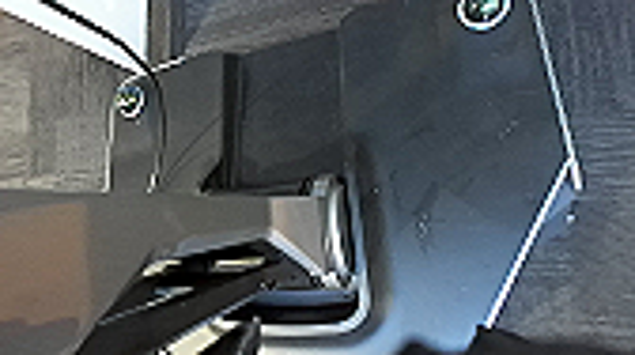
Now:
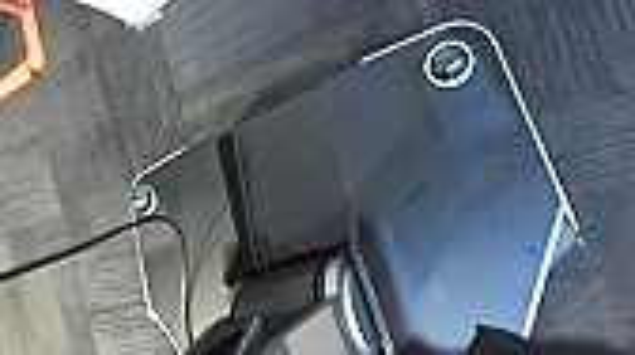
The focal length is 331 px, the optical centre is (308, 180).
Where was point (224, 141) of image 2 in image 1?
[230, 59]
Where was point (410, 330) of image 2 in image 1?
[387, 268]
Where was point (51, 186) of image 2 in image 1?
[24, 100]
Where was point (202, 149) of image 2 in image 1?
[207, 60]
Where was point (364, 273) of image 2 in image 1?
[353, 198]
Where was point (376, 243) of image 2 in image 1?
[369, 174]
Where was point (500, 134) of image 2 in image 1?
[520, 82]
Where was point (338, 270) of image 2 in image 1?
[327, 183]
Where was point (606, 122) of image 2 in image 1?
[603, 136]
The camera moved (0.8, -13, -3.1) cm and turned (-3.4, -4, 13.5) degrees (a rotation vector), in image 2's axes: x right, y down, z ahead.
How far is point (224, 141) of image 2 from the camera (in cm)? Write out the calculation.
In image 1: (230, 59)
Lens distortion: small
Corrected for the turn = (230, 59) rotated by (3.4, 4, -13.5) degrees = (224, 58)
Parallax in y = 58 - 141 = -83 px
Pixels from centre = 58 - 180 = -122 px
Depth = (focal length * move down - pixels from centre * move ahead) / parallax = (331 * (-13) - (-122) * (-3.1)) / (-83) = (-4303 - 378.2) / (-83) = -4681.2 / (-83) = 56.4 cm
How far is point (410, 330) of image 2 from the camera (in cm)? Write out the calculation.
In image 1: (387, 268)
Lens distortion: small
Corrected for the turn = (387, 268) rotated by (3.4, 4, -13.5) degrees = (427, 225)
Parallax in y = 225 - 330 = -105 px
Pixels from centre = 225 - 180 = 45 px
Depth = (focal length * move down - pixels from centre * move ahead) / parallax = (331 * (-13) - 45 * (-3.1)) / (-105) = (-4303 - (-139.5)) / (-105) = -4163.5 / (-105) = 39.7 cm
